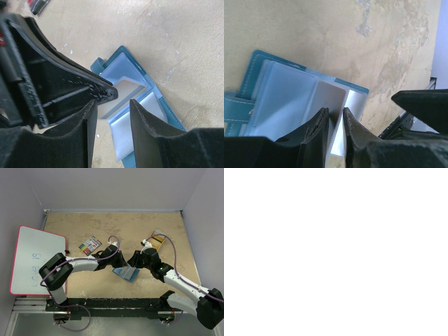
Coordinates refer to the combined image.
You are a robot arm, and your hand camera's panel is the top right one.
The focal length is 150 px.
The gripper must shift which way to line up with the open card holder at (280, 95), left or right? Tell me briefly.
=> Left, as far as I can tell.
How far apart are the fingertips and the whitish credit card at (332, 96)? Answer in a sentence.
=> I estimate 15 millimeters.
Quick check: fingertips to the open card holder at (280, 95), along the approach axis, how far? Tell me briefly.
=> Something like 15 millimeters.
